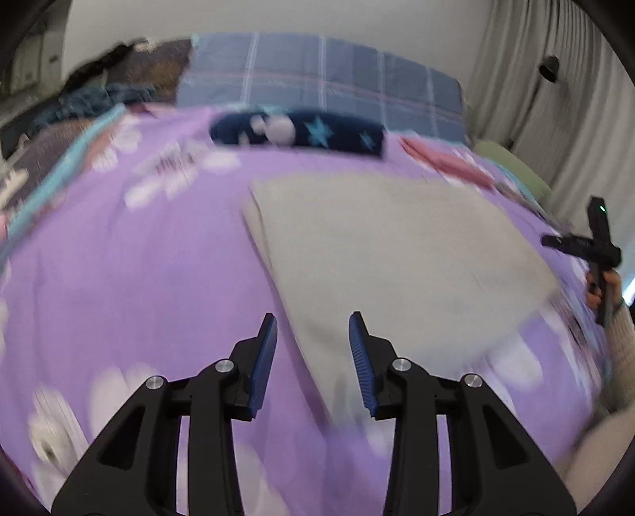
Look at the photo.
Tell me the distance from the viewpoint to the spot at (431, 62). A rough figure will do.
about 104 centimetres
Depth of the spot at (310, 110) from the viewer? A rough figure will do.
about 44 centimetres
Quick one: depth of the spot at (228, 170)? A rough figure will do.
about 34 centimetres
So how far away from us is the spot at (507, 202) in this picture? A rough figure will do.
about 46 centimetres
Okay, the spot at (254, 164) versus the spot at (458, 100): which one's closer to the camera?
the spot at (254, 164)
How far do you reckon the spot at (310, 110) is from the spot at (507, 202)? A rough figure will do.
about 52 centimetres
Camera distance of the spot at (176, 240)? A rough figure will do.
about 23 centimetres
